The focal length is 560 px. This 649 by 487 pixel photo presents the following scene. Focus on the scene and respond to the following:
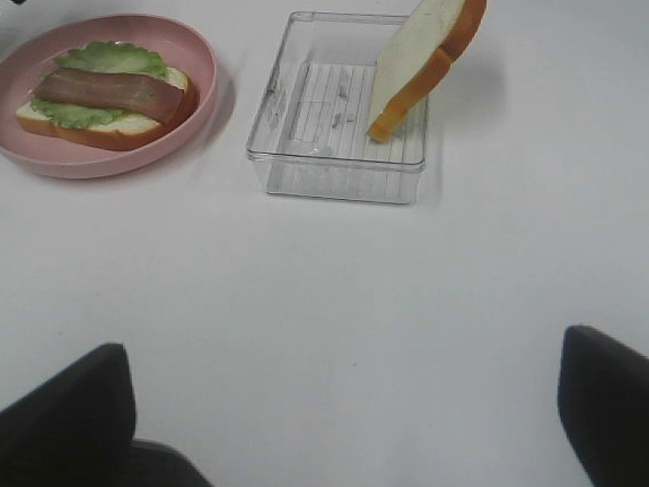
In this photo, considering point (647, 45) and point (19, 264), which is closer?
point (19, 264)

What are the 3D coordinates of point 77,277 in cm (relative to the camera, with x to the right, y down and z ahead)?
(-17.7, 2.4, 41.2)

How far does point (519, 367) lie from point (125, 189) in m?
0.324

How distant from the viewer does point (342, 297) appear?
0.388 m

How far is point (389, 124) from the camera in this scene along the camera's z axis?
45.6 cm

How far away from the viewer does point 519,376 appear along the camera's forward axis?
34.8 centimetres

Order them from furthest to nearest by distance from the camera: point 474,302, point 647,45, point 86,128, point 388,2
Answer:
point 388,2 → point 647,45 → point 86,128 → point 474,302

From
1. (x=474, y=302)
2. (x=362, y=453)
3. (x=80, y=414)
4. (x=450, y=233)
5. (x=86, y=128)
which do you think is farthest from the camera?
(x=86, y=128)

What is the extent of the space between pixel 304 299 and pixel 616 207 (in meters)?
0.245

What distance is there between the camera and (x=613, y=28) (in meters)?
0.555

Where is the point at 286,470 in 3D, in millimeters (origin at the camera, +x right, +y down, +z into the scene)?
(-21, 128, 325)

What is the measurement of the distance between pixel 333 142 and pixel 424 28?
0.116 m

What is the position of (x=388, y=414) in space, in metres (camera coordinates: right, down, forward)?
(0.038, 0.101, 0.340)

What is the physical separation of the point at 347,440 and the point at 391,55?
322 mm

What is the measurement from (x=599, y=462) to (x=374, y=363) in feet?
0.840

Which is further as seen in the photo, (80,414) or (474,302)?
(474,302)

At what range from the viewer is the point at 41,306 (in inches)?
15.71

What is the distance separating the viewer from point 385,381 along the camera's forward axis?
352mm

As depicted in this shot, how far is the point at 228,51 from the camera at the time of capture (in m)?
0.565

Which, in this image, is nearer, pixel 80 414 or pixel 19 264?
pixel 80 414

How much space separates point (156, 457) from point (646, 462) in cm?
29.7

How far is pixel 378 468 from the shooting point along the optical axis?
32.2 centimetres

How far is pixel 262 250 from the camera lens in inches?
16.41
